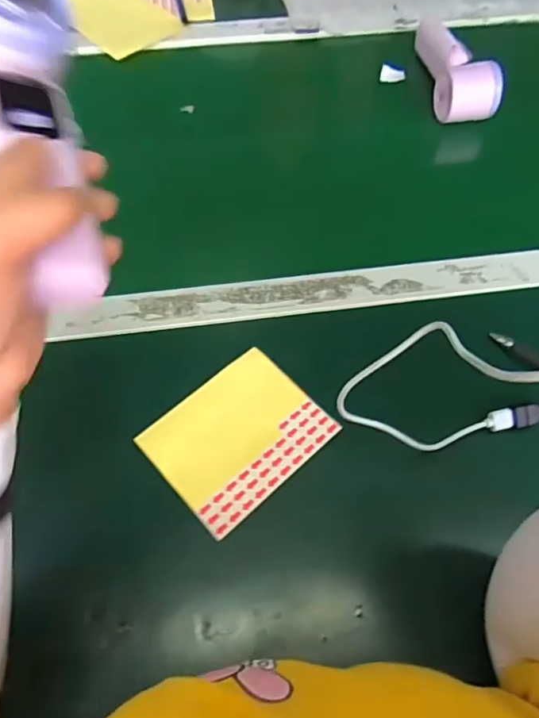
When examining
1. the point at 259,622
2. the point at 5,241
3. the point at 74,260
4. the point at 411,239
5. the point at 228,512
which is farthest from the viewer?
the point at 411,239

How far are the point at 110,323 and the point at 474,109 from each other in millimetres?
444

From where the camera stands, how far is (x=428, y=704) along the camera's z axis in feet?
0.730

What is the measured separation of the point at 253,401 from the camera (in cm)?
41.2

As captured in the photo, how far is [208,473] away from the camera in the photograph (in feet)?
1.307

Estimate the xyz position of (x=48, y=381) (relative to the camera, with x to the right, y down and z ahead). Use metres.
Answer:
(-0.188, 0.019, 0.433)

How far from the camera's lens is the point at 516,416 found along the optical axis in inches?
14.80

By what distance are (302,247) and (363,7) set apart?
1.147 feet

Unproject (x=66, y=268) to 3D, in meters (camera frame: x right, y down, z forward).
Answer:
(-0.083, -0.037, 0.207)

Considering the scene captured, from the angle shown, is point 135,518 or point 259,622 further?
point 135,518

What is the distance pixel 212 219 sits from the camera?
648mm

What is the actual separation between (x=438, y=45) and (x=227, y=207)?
311 mm

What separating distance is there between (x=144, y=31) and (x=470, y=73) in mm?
443

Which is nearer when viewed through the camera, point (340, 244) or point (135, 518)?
point (135, 518)

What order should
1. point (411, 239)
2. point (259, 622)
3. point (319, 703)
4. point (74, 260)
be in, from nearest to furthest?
point (74, 260) → point (319, 703) → point (259, 622) → point (411, 239)

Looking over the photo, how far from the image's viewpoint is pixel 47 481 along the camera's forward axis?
1.396ft

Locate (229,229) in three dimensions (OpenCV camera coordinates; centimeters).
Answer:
(-5.2, -16.6, 65.0)

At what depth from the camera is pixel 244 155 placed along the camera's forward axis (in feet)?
2.116

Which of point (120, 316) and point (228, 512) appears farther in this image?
point (120, 316)

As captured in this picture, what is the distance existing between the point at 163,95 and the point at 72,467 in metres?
0.463

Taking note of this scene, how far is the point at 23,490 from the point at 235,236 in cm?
38.9

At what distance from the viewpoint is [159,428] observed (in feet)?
1.282

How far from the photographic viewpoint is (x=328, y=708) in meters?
0.228
